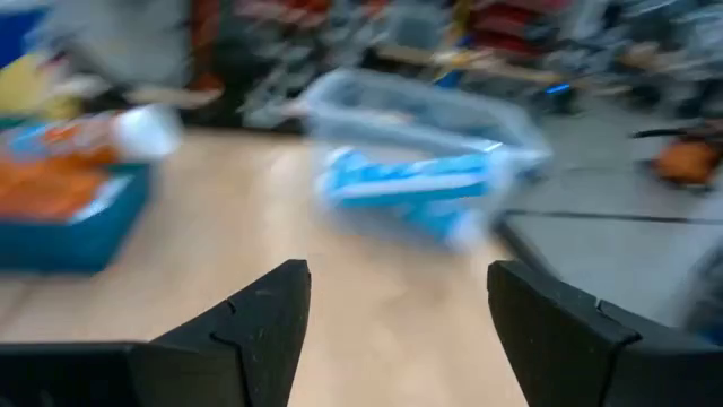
Input: how far away is point x=572, y=339 from the camera in this shot
Use cm. Roughly is fine.
Output: about 7 cm
Input: how far away is point x=420, y=163 from the camera in this shot
Use cm. Roughly is fine.
Output: about 38 cm
Input: how far away is point x=332, y=149 from the camera in this shot
Use cm. Roughly is fine.
Output: about 38 cm
Input: how far away is point x=281, y=311 from the camera in this shot
Use cm. Roughly is fine.
Output: about 8 cm
Input: how far away is point x=429, y=327 from the camera in this shot
Use cm. Roughly is fine.
Output: about 35 cm
